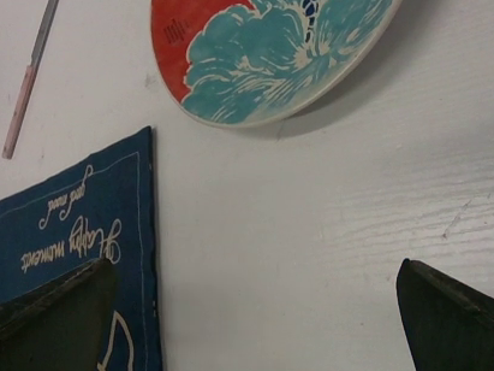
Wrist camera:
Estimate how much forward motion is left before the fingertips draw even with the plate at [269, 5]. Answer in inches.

8.2 in

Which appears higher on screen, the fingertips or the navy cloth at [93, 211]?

the navy cloth at [93, 211]

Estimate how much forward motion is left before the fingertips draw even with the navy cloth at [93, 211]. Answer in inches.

7.5 in

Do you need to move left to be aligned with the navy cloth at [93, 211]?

yes

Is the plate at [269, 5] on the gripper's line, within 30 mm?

yes

